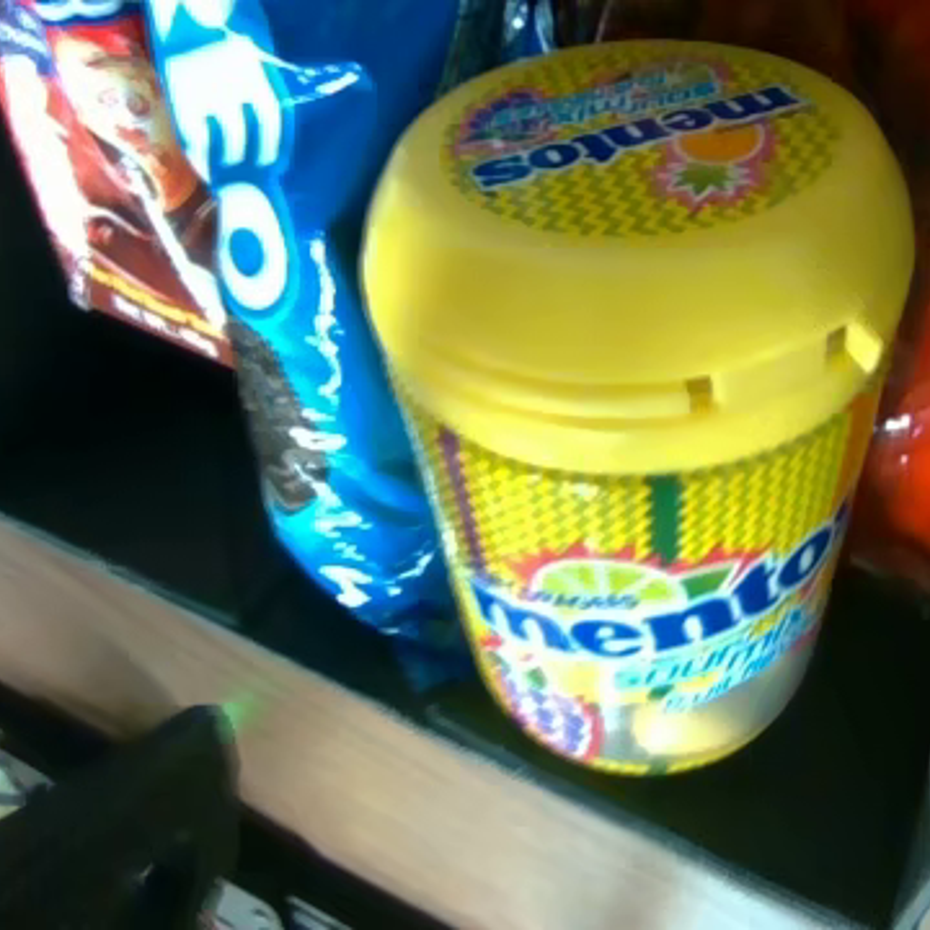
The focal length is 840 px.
Would a move to the left bring the gripper in line with the blue Oreo pack at (300,78)?

Yes.

How far ahead of the fingertips is the blue Oreo pack at (300,78), measured along the gripper's pointing direction in centimetres?

Around 2.5 centimetres.

Q: lateral offset of the lid at (639,228) from the end effector's fingertips. Use centimetres.

0.6 centimetres to the right.

wrist cam says up or down from the gripper axis for the blue Oreo pack at (300,78)?

Up.

Depth of the lid at (639,228) from the viewer in centimetres?

Around 7.1 centimetres.

